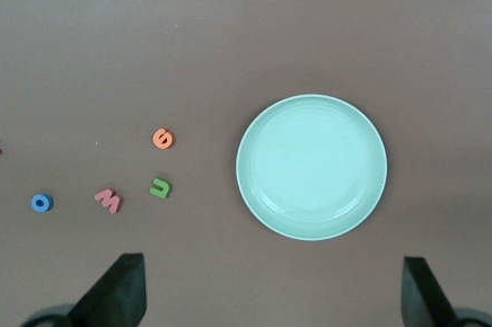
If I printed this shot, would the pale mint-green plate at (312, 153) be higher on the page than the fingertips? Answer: yes
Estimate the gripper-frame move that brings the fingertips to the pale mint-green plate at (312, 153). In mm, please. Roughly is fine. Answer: right 23 mm / down 52 mm / forward 425 mm
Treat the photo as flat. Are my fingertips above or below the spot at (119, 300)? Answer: above
